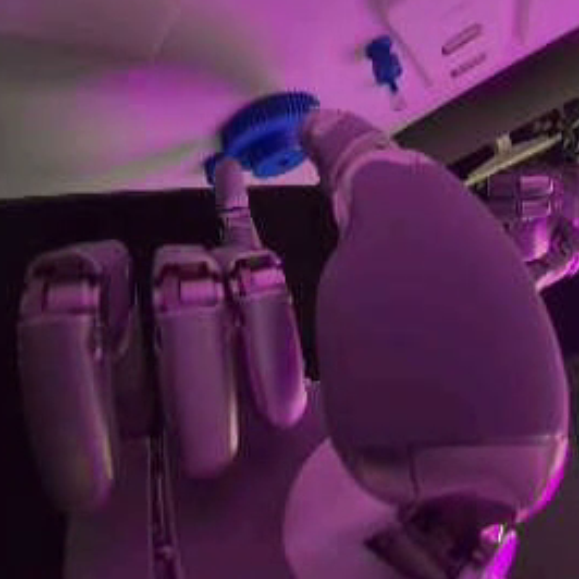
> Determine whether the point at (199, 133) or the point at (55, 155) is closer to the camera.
The point at (55, 155).
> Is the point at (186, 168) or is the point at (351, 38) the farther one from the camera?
The point at (186, 168).
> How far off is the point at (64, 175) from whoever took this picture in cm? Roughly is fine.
About 12 centimetres.
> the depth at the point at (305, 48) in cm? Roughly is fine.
About 10 centimetres.
